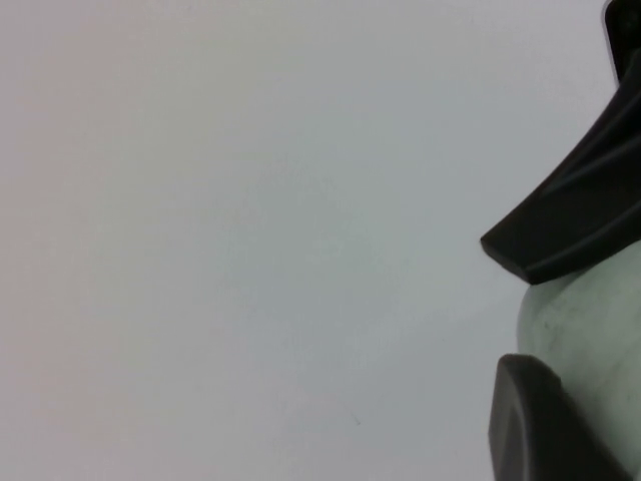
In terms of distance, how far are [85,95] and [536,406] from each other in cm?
37.5

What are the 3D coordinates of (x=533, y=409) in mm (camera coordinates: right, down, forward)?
(32, 25, 92)

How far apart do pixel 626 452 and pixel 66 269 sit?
1.232ft

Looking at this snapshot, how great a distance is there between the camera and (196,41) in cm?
39.5

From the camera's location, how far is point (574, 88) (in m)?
0.397

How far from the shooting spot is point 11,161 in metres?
0.397

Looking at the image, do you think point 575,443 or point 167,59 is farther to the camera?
point 167,59

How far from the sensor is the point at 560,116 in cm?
39.7

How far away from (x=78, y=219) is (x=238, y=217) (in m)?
0.104

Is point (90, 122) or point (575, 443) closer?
point (575, 443)

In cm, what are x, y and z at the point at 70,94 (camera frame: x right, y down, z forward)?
(-16.2, -9.7, 39.5)

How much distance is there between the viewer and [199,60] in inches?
15.57

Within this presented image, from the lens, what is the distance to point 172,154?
0.398 m

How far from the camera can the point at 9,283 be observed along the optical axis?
1.318ft

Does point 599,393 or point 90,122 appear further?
point 90,122

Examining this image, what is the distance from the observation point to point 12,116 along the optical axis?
395mm

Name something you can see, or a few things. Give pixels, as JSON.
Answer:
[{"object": "cup wall", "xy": [591, 332]}]
